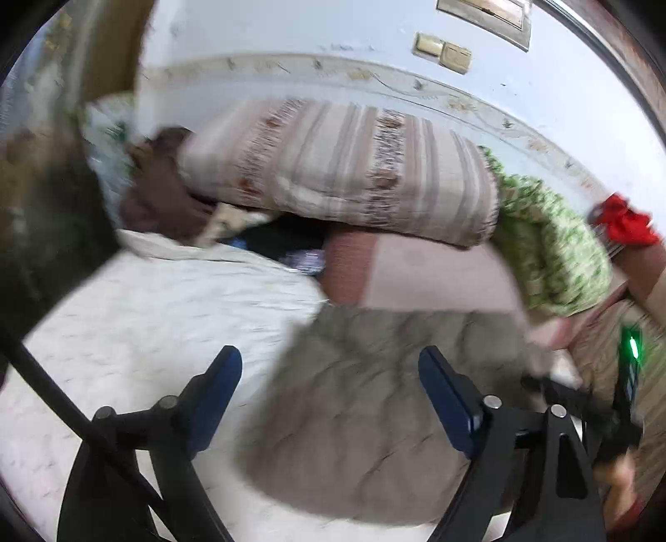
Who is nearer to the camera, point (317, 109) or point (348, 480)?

point (348, 480)

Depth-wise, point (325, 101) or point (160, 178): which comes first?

point (160, 178)

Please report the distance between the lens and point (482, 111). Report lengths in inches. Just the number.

21.7

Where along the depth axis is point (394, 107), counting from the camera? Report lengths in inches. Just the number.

23.9

